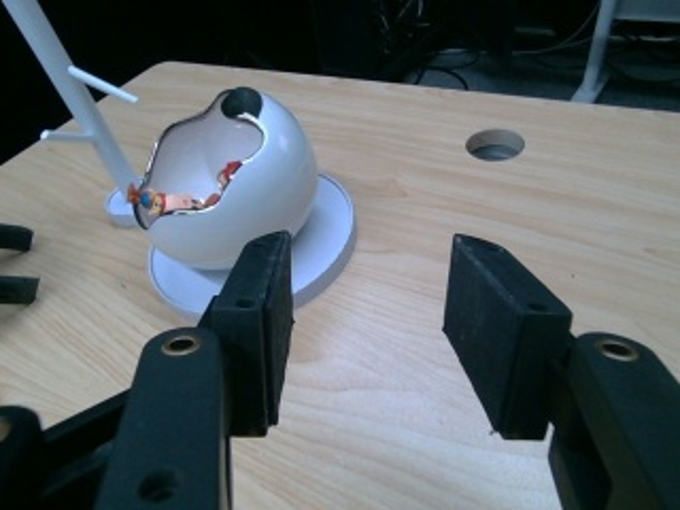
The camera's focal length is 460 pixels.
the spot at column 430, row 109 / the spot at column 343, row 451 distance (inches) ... 14
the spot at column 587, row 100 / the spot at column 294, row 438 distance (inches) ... 63
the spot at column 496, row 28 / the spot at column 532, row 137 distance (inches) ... 51
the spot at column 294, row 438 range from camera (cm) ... 26
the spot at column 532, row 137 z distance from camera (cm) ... 41
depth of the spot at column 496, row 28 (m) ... 1.49
